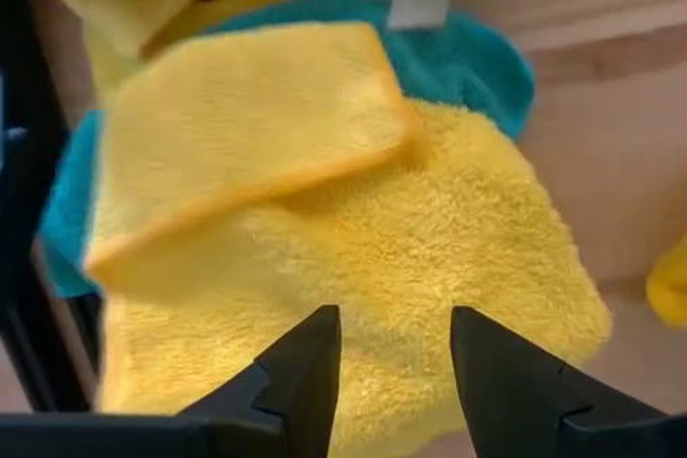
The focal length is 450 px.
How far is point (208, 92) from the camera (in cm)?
12.4
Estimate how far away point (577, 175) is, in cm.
19.0
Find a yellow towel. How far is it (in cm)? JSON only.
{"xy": [307, 191], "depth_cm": 13.2}
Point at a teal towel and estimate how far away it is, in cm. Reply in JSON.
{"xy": [459, 66], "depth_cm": 16.3}
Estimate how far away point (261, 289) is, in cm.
13.6
